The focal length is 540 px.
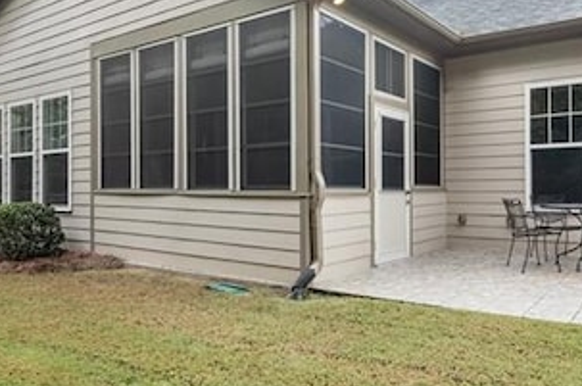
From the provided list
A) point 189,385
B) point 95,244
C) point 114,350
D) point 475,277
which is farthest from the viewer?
point 95,244

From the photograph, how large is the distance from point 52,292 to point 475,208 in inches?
222

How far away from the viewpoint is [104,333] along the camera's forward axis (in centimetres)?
440

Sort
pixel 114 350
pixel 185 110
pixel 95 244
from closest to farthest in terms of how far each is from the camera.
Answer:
pixel 114 350, pixel 185 110, pixel 95 244

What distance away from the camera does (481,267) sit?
6.38 meters

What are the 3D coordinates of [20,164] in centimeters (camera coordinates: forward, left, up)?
(979, 456, 50)

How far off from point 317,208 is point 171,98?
2.66m

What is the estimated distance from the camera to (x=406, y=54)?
7.25 meters

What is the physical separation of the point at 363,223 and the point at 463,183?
2.45m

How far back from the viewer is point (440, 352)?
3512mm

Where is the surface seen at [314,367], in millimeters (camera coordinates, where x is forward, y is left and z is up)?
(3411, -156, -1086)

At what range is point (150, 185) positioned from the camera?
292 inches

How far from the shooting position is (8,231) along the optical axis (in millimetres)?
7921

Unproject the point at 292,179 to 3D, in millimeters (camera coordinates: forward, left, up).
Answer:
(5669, -40, 143)

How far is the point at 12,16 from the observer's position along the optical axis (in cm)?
993

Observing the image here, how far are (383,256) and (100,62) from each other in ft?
16.1

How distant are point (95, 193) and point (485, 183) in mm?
5730

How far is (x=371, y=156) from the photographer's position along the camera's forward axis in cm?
650

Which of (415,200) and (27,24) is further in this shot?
(27,24)

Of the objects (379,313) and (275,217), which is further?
(275,217)

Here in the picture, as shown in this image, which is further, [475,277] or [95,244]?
[95,244]

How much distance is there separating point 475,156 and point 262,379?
571 centimetres

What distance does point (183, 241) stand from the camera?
6.91 meters
